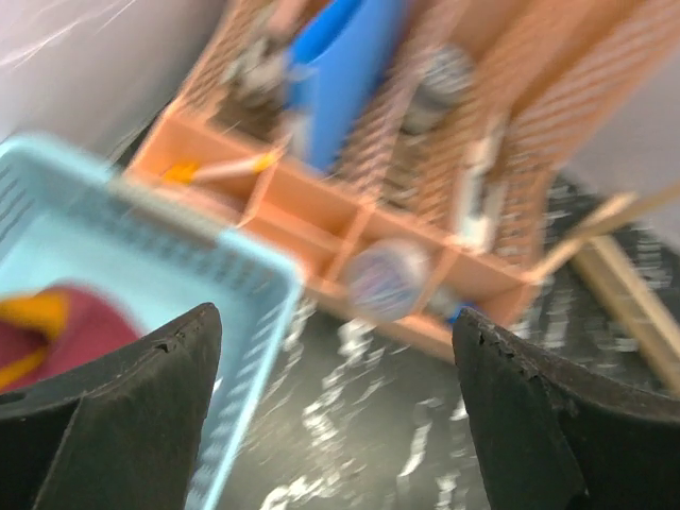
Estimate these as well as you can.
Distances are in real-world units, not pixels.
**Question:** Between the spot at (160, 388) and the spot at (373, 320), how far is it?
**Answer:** Roughly 32.1 cm

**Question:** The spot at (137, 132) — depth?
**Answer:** Roughly 41.4 cm

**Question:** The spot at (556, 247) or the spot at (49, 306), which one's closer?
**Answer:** The spot at (49, 306)

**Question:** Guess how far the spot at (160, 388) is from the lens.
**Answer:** Roughly 10.0 cm

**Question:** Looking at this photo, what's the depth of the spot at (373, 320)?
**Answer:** Roughly 41.2 cm

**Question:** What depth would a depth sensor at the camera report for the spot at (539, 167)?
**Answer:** Roughly 44.6 cm

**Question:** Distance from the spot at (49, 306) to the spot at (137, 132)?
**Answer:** Roughly 19.5 cm

